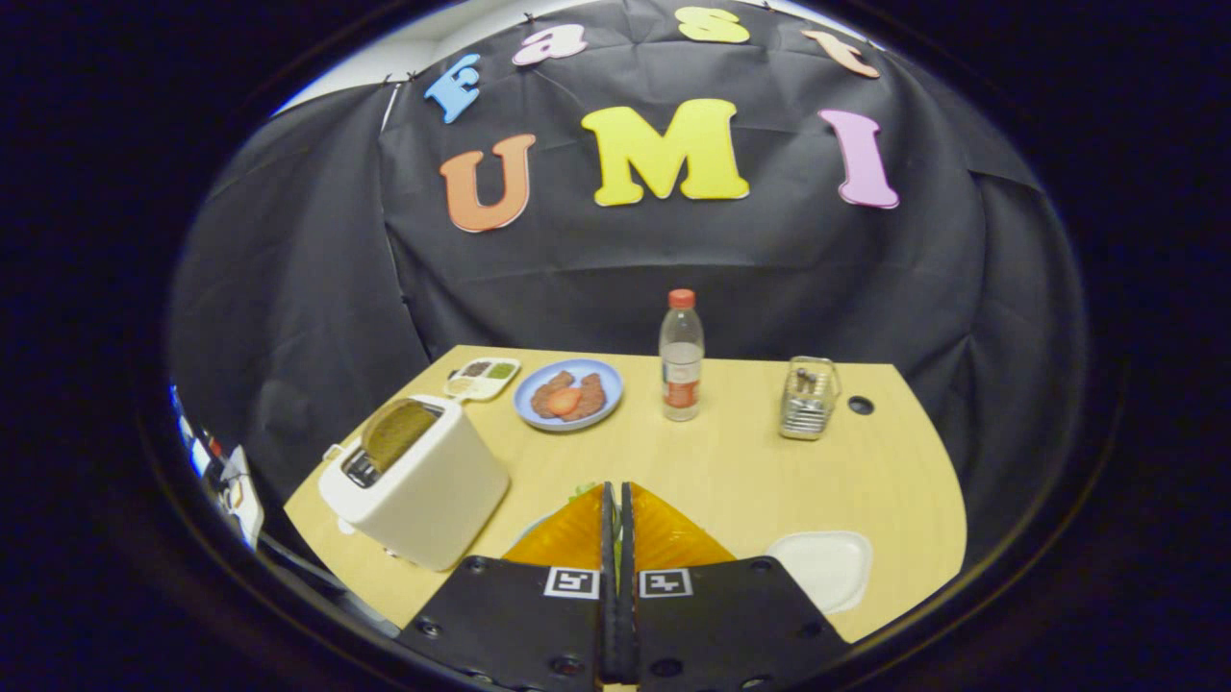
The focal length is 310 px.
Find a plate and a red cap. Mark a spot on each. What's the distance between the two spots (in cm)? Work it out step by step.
Plate: at (583, 366), depth: about 64.8 cm
Red cap: at (681, 299), depth: about 40.1 cm
Gap across the image: about 19.9 cm
Depth gap = 64.8 - 40.1 = 24.7 cm
Straight-line distance = sqrt(gap across the image^2 + depth gap^2) = sqrt(19.9^2 + 24.7^2) = 31.7 cm
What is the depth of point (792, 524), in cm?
27.7
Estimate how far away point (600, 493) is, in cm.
12.7
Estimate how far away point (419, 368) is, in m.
0.960
